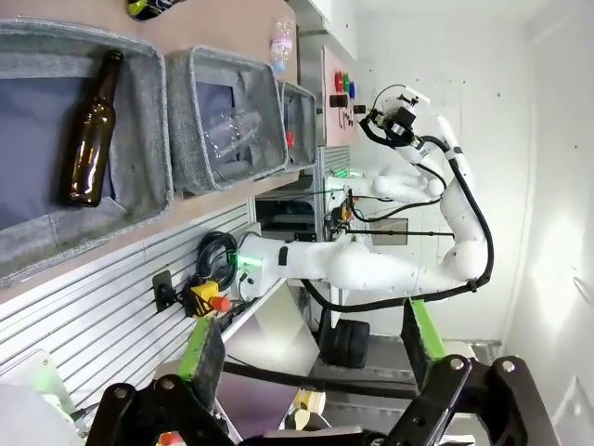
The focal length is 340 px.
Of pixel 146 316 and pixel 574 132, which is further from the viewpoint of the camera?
pixel 574 132

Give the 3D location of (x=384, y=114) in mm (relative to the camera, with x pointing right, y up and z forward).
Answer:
(240, 313, 874)

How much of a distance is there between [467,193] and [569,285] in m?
2.146

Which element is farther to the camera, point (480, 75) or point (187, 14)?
point (480, 75)

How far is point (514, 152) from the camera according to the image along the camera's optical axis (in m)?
2.818

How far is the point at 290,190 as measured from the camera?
207.9 centimetres

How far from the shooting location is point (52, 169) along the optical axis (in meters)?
0.299

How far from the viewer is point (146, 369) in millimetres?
638

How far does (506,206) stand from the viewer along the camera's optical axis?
2.974 metres

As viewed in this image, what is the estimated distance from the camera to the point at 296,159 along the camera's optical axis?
3.368ft

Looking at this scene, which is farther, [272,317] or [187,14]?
[272,317]

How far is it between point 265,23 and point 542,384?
128.32 inches

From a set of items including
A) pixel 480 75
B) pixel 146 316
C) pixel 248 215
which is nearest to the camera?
pixel 146 316

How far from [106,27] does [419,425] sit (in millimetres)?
506

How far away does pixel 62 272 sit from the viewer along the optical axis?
1.081ft

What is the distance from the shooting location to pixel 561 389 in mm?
1821

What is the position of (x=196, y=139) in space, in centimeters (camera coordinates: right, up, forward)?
(-13.9, 12.1, 43.6)

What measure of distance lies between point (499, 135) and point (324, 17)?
2338 mm

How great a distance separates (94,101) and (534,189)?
11.801 feet

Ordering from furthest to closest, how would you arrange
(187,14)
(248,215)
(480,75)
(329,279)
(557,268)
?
(480,75) > (557,268) > (248,215) > (329,279) > (187,14)

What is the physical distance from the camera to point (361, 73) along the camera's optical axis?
3.156 m

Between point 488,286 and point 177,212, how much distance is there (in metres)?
3.585

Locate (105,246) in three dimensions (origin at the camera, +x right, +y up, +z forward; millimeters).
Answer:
(-258, -25, 400)
